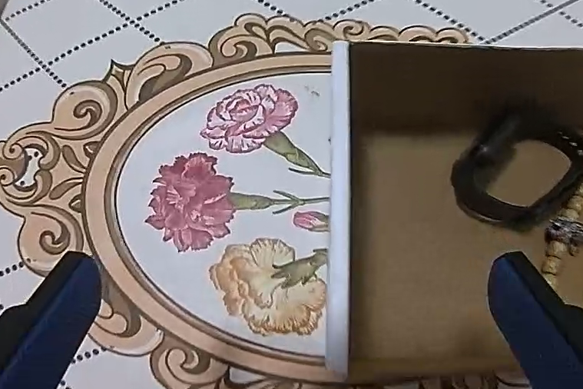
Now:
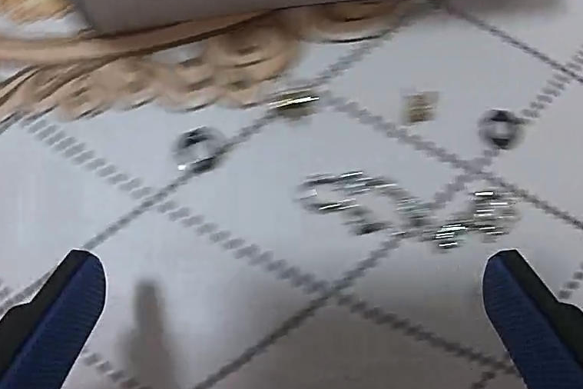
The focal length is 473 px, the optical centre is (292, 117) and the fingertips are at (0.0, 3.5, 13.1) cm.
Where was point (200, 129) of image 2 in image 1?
out of view
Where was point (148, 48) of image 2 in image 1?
[383, 383]
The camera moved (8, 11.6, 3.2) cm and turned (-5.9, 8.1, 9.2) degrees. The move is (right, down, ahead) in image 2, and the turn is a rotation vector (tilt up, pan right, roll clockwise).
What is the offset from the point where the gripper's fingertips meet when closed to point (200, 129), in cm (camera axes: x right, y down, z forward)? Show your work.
Match in image 1: out of view, so can't triangulate
Estimated depth ≈ 15.4 cm
Right of the camera = (x - centre x) * depth / focal length = (200 - 292) * 15.4 / 473 = -3.0 cm
Down from the camera = (y - centre y) * depth / focal length = (129 - 117) * 15.4 / 473 = 0.4 cm
From the fingertips = (right, down, depth) - fingertips = (-3.0, 0.4, 15.4) - (0.0, 3.5, 13.1) = (-3.0, -3.1, 2.3) cm
Between the fingers? no
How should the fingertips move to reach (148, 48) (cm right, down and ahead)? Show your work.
Match in image 1: (383, 383)
Lens distortion: too large to triangulate
Estimated depth ≈ 16.3 cm
Right of the camera ≈ -5.2 cm
Down from the camera ≈ -2.5 cm
From the fingertips = (right, down, depth) - fingertips = (-5.2, -2.5, 16.3) - (0.0, 3.5, 13.1) = (-5.2, -6.0, 3.2) cm
Between the fingers? no
